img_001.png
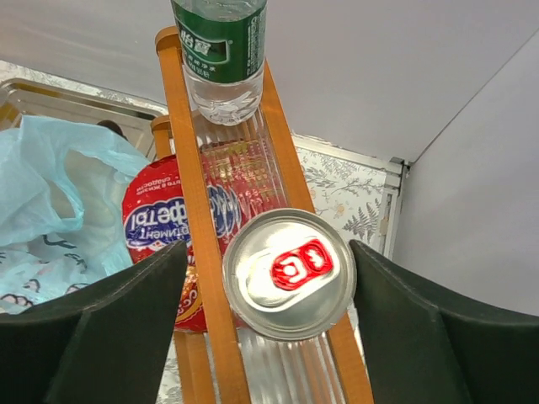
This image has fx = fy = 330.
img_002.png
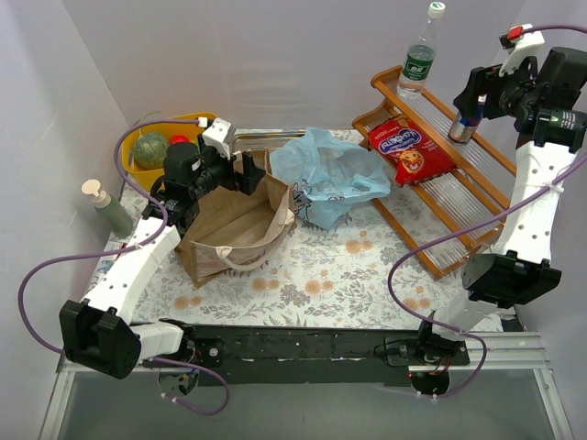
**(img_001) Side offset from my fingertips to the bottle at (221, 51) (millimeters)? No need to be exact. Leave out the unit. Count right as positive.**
-31

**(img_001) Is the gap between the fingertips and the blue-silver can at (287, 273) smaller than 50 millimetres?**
yes

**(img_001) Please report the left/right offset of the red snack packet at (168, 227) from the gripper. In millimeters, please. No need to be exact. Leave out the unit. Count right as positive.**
-104

